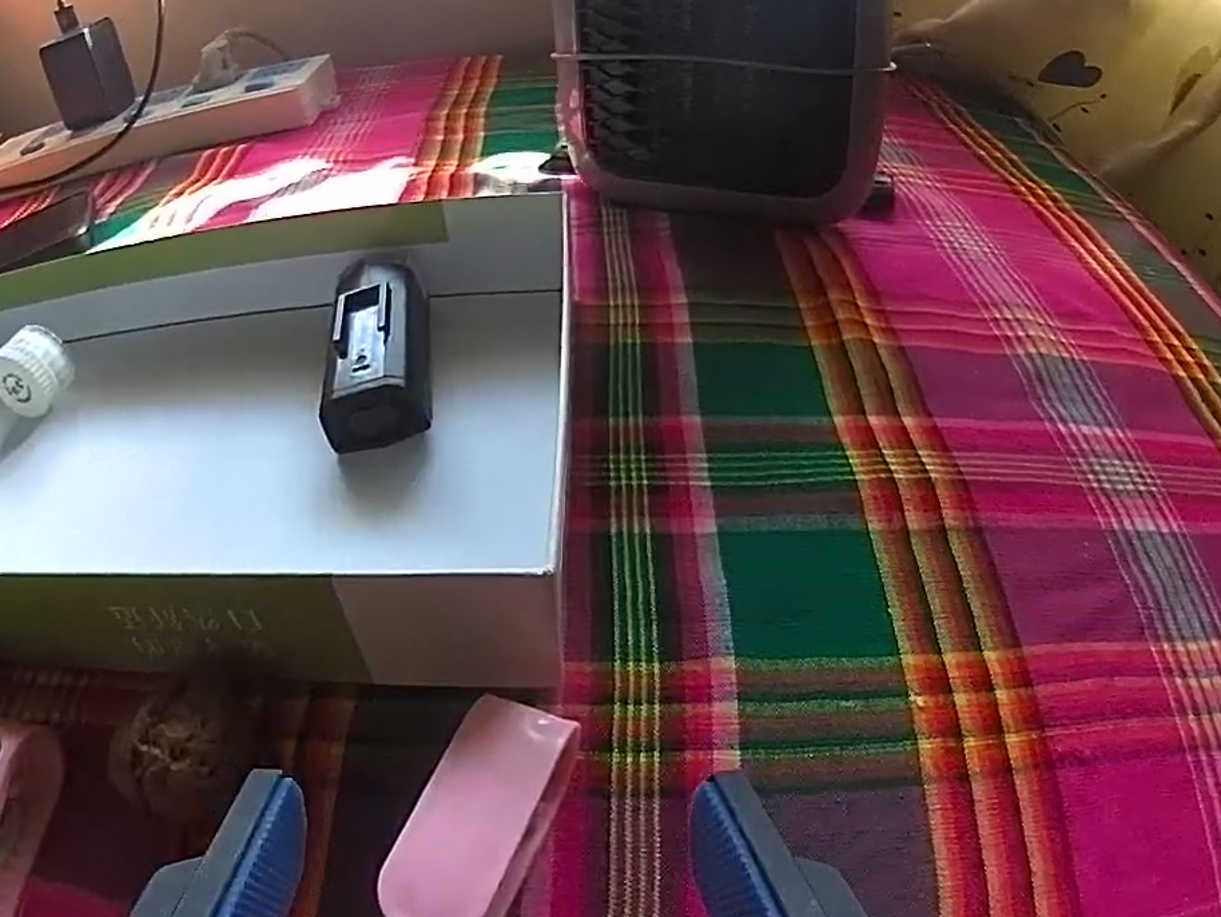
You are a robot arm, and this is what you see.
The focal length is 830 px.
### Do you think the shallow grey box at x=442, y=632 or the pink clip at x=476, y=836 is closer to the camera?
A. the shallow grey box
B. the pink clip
B

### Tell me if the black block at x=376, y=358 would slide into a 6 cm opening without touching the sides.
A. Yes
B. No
A

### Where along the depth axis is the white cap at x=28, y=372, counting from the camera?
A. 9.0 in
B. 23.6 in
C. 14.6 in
A

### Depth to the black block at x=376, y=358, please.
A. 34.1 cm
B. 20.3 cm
B

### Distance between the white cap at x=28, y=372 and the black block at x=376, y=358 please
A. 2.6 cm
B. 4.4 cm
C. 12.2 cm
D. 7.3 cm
C

